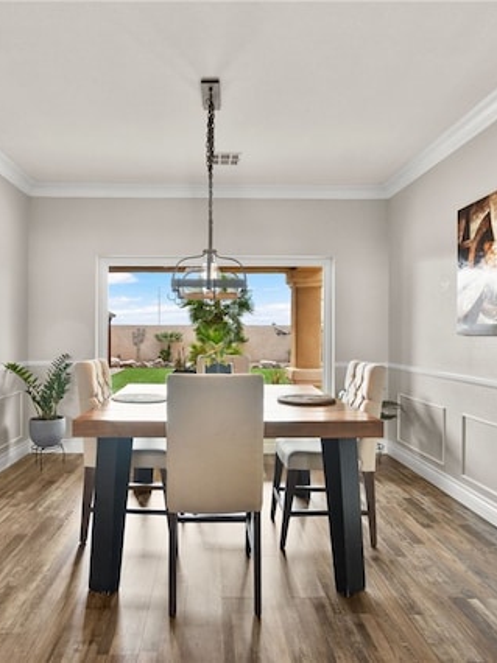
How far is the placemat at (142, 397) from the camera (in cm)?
343.0
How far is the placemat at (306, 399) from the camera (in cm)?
336.1
